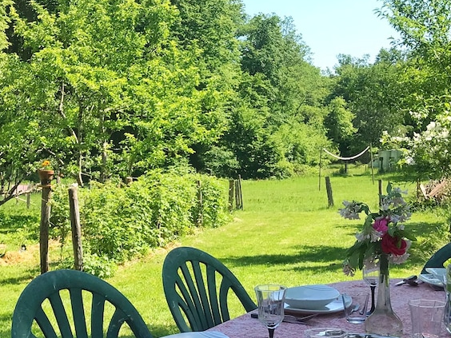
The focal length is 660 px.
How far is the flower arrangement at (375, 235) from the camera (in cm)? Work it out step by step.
Opposite edges: (399, 188), (345, 274)
Real size ≈ 30.9 cm
Size in pixels = √((399 − 345)² + (274 − 188)²) = 102 px
Distance = focal length × real size / size in pixels = 660 × 30.9 / 102 = 199.9 cm
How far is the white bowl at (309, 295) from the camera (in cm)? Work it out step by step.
Opposite edges: (284, 297), (339, 297)
Real size ≈ 22.6 cm
Size in pixels = 339 − 284 = 55 px
Distance = focal length × real size / size in pixels = 660 × 22.6 / 55 = 271.2 cm
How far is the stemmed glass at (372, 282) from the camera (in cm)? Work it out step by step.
Opposite edges: (369, 258), (373, 311)
Real size ≈ 18.9 cm
Size in pixels = √((373 − 369)² + (311 − 258)²) = 53 px
Distance = focal length × real size / size in pixels = 660 × 18.9 / 53 = 235.4 cm
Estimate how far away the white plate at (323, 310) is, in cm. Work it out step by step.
Opposite edges: (286, 314), (357, 303)
Real size ≈ 28.9 cm
Size in pixels = √((357 − 286)² + (314 − 303)²) = 72 px
Distance = focal length × real size / size in pixels = 660 × 28.9 / 72 = 264.9 cm
